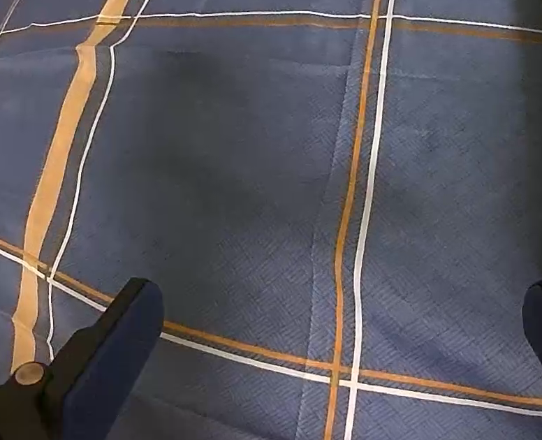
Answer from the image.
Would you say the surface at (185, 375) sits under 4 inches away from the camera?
No.
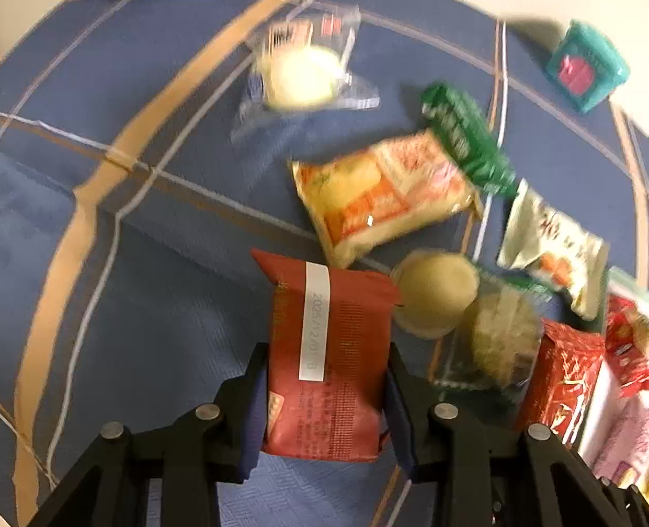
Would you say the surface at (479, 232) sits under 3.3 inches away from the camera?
No.
